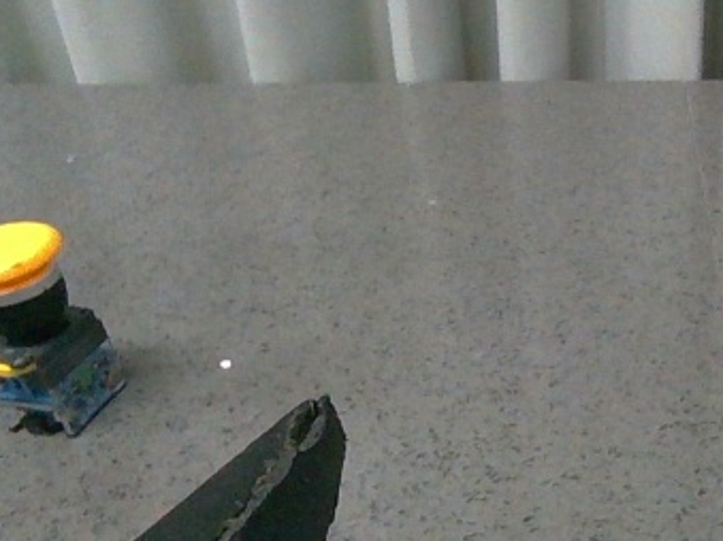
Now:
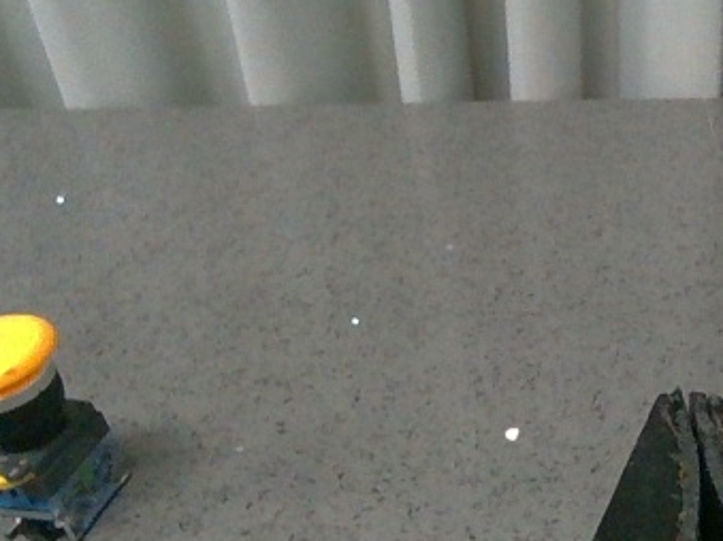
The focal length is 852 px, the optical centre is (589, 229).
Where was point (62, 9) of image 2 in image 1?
out of view
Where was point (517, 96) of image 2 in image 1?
[506, 77]
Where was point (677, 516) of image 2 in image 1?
on the gripper
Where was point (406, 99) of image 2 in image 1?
[400, 78]
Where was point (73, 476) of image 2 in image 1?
[72, 373]
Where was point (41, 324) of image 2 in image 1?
[48, 229]
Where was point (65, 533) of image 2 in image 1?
[63, 428]
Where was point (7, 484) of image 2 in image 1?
[12, 373]
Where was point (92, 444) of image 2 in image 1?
[91, 347]
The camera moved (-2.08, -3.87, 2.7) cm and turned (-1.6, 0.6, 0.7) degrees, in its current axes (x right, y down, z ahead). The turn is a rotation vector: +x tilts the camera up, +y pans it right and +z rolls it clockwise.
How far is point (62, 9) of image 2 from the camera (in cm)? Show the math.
Match in image 1: out of view, so can't triangulate
Depth by eye ~ 61.7 cm
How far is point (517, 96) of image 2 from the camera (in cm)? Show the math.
Match in image 1: (506, 77)
Lens distortion: small
With the camera's turn undone = (506, 77) rotated by (1.6, -0.6, -0.7) degrees = (495, 53)
Shift in y = 53 - 96 = -43 px
Pixels from centre = 53 - 229 = -176 px
Depth = (focal length * move down - pixels from centre * move ahead) / shift = (852 * (-3.87) - (-176) * 2.7) / (-43) = (-3297.24 - (-475.2)) / (-43) = -2822.04 / (-43) = 65.6 cm
